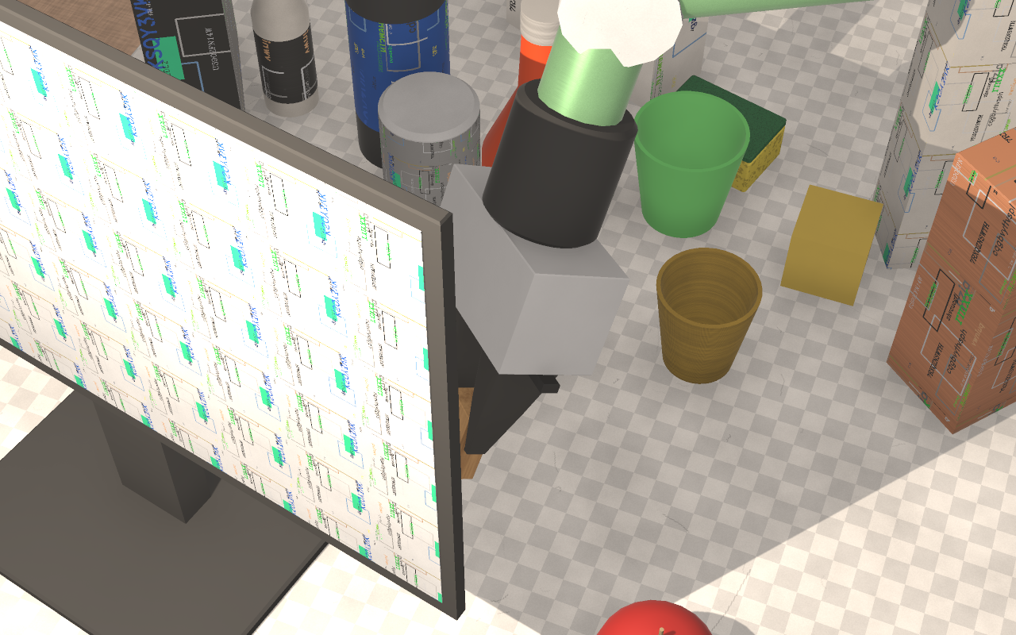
**Question:** would the cube at (830, 244) be more than 1 inch across
**Answer:** Yes

**Question:** Next: overall length of the cube at (830, 244). No need to be exact. Don't use digits.
**Answer:** Three inches

